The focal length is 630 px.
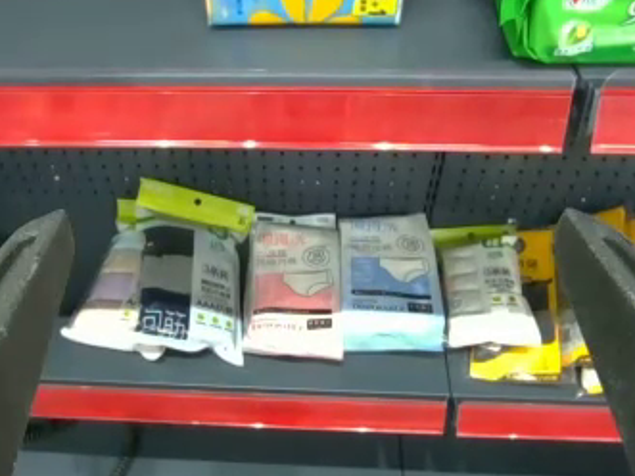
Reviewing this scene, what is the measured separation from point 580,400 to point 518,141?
0.444 metres

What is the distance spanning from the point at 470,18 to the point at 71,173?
57.6 cm

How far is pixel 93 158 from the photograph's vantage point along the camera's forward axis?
815mm

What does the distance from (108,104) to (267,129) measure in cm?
10.4

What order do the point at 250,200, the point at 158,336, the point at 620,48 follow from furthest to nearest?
the point at 250,200 → the point at 158,336 → the point at 620,48

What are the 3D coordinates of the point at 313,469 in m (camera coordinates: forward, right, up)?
(1.079, -0.011, -0.398)

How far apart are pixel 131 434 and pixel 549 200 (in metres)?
0.769

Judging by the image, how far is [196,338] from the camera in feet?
2.365

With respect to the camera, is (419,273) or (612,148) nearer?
(612,148)

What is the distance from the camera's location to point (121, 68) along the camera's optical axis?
40.3cm

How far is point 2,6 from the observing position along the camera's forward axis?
46.6cm

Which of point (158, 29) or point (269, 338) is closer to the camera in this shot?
point (158, 29)

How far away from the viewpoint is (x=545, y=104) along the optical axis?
1.351 feet

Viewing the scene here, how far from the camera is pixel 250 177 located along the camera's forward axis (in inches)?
33.14

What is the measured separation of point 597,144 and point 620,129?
0.69 inches

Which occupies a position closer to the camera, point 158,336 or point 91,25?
point 91,25

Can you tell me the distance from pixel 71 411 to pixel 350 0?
1.877ft

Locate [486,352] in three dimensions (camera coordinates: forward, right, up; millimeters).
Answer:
(765, 196, -135)

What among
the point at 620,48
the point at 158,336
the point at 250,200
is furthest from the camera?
the point at 250,200

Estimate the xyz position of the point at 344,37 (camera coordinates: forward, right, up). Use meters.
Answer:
(0.440, 0.016, 0.138)

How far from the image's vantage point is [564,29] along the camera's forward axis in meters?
0.401

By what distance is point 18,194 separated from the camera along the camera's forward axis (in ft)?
2.770

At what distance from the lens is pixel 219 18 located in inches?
17.15
